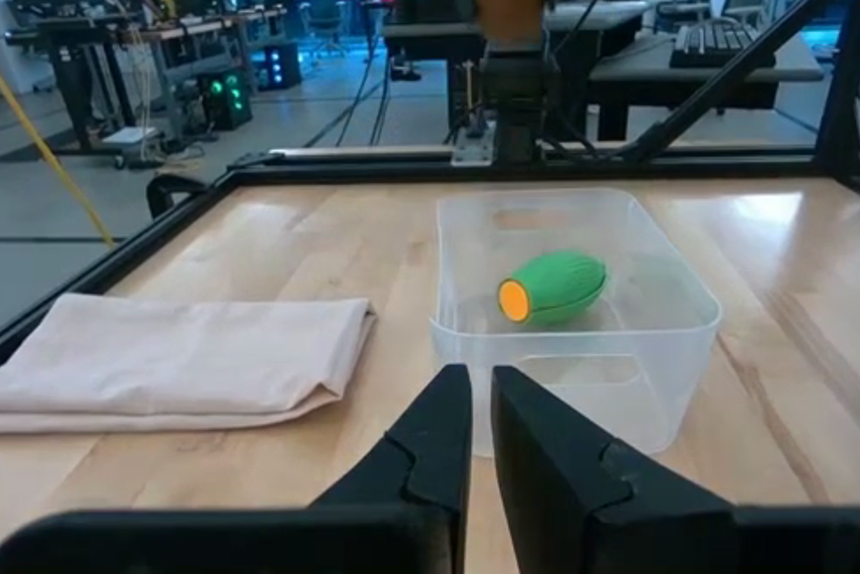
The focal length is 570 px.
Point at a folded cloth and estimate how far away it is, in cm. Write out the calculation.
Pixel: (183, 351)
Edge pixels: (3, 364), (357, 358)
Span in the image = sqrt((357 - 3)**2 + (364 - 358)**2) = 354 px
Actual span ~ 22.3 cm
Depth = focal length * actual span / span in the image = 570 * 22.3 / 354 = 35.9 cm
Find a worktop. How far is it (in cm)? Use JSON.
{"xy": [306, 238], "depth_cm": 57.2}
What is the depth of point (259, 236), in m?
0.58
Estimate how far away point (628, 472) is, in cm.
6.5
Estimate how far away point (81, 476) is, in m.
0.30
